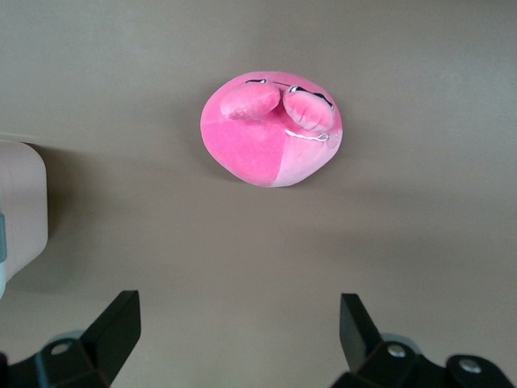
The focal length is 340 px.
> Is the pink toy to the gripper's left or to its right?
Right
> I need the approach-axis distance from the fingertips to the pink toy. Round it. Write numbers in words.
Twenty-two centimetres
